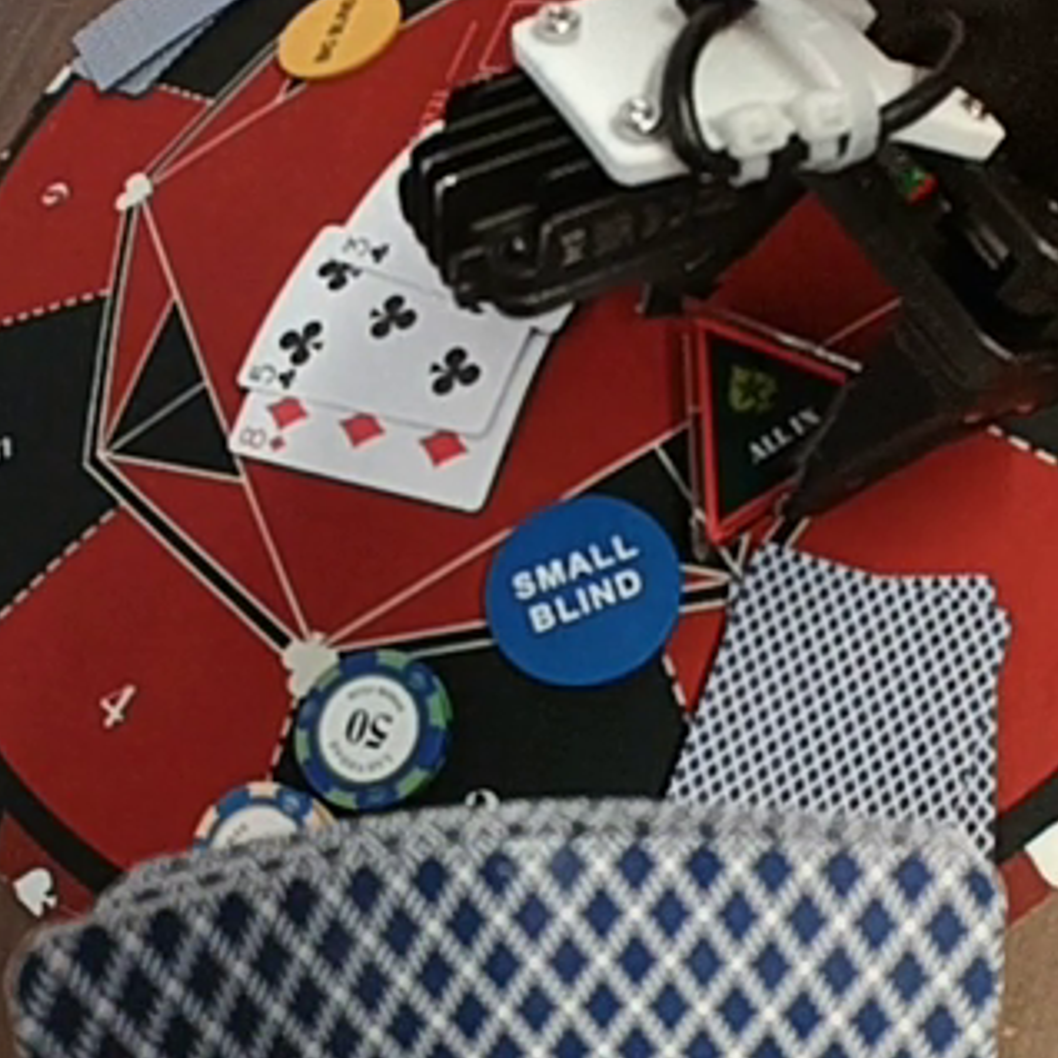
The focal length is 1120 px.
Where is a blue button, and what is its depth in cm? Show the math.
Position in the image: (580, 597)
Edge pixels: (491, 624), (677, 562)
Apparent size = sqrt((677 - 491)**2 + (624 - 562)**2) = 196 px
True size ~ 4.7 cm
Distance from the camera = focal length * true size / apparent size = 1120 * 4.7 / 196 = 26.9 cm
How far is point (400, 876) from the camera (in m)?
0.063
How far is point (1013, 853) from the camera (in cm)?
22.5
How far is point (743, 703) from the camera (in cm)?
24.9
